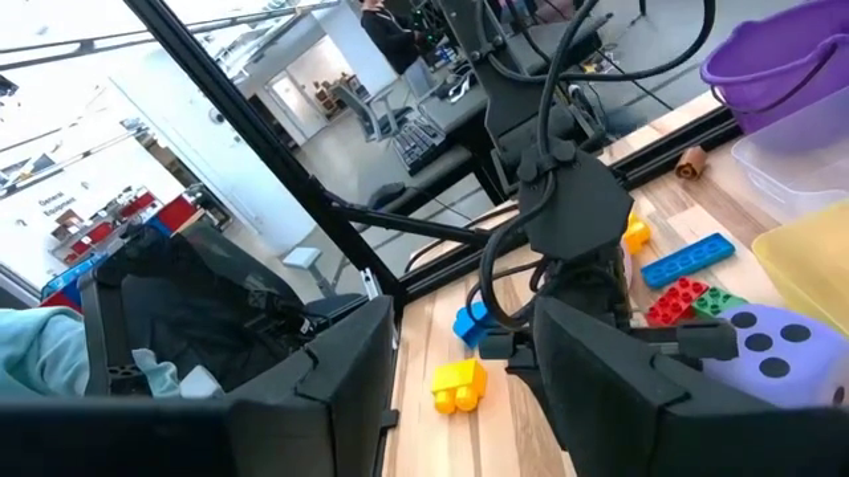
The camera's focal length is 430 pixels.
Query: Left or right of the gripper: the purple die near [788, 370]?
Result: right
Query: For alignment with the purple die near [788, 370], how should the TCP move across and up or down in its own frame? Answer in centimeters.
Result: 23.6 centimeters to the right and 13.0 centimeters down
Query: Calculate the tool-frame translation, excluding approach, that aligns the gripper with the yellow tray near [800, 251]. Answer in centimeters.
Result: 33.5 centimeters to the right and 9.2 centimeters down
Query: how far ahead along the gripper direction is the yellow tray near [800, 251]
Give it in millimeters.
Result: 272 millimeters
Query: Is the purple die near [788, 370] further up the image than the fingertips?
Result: no
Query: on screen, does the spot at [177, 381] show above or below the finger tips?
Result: below
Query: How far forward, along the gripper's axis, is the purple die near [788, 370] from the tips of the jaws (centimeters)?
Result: 14.7 centimeters
